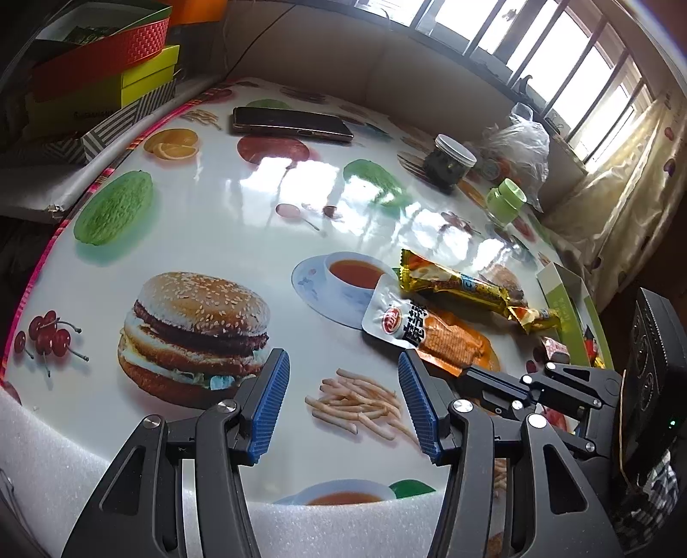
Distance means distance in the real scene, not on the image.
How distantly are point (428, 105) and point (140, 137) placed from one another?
0.570 metres

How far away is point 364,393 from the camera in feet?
0.503

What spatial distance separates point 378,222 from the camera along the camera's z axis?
24.5 cm

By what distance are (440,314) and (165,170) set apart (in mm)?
279

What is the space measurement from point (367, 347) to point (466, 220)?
248 mm

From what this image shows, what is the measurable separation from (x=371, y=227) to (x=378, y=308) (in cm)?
8.6

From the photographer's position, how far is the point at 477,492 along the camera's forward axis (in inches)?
1.64

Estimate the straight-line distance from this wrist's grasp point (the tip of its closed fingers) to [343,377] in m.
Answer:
0.031

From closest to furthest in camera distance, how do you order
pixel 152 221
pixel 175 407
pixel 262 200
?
pixel 175 407 → pixel 152 221 → pixel 262 200

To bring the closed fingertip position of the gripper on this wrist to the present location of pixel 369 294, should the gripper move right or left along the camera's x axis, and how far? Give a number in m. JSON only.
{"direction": "right", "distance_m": 0.021}

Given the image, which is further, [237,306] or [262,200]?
[262,200]

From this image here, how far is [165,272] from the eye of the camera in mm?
146

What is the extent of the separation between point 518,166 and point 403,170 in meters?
0.334

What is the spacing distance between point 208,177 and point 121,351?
0.166m

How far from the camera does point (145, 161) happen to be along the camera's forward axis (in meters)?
0.187

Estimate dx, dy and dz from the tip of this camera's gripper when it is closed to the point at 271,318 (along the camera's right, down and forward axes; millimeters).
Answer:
(-43, -16, 28)

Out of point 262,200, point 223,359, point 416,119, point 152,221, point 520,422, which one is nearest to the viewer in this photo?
point 520,422

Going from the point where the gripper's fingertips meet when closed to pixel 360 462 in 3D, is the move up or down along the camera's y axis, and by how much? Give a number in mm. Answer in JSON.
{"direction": "down", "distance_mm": 66}

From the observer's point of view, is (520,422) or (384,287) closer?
(520,422)

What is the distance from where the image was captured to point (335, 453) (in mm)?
128

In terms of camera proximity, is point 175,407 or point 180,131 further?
point 180,131

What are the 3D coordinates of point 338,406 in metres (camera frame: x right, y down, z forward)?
(-0.002, 0.069, 0.144)

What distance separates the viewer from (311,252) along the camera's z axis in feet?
0.646

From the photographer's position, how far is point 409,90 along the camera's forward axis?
453 millimetres

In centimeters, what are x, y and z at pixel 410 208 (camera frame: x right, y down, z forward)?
(7.8, -8.9, 28.0)

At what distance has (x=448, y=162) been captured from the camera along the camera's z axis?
1.079 feet

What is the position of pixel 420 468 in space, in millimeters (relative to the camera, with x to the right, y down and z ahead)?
(50, 116, 135)
